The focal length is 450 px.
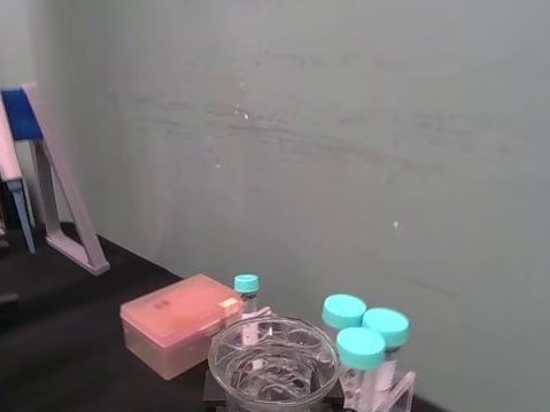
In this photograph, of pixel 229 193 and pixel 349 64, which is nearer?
pixel 349 64

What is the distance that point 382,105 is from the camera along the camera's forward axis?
69.1cm

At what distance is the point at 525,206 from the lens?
1.982 feet

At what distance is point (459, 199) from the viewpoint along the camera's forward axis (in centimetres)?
65.4

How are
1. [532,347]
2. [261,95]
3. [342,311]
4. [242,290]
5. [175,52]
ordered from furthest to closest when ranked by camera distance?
[175,52] > [261,95] > [532,347] > [242,290] > [342,311]

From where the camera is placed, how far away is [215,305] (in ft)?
1.59

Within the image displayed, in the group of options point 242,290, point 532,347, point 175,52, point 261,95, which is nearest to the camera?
point 242,290

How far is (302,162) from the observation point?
81.0 centimetres

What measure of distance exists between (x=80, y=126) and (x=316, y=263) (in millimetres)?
855

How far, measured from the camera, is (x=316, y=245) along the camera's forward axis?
2.744 ft

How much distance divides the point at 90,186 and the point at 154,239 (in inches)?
13.05

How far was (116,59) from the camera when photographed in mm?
1091

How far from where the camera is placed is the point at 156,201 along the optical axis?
1.13 m

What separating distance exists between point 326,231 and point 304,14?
36.2cm

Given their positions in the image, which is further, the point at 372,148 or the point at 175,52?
the point at 175,52

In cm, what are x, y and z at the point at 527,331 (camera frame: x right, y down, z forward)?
(34.5, 17.2, 63.8)

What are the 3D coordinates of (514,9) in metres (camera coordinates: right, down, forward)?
(0.281, -0.231, 0.561)

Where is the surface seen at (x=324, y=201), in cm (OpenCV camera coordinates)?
(8.5, -0.8, 80.2)

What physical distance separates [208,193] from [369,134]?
1.354 feet

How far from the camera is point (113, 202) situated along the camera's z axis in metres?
1.28

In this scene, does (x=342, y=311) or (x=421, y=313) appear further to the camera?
(x=421, y=313)

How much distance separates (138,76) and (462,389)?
0.92 m

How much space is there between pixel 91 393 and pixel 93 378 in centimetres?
2.1
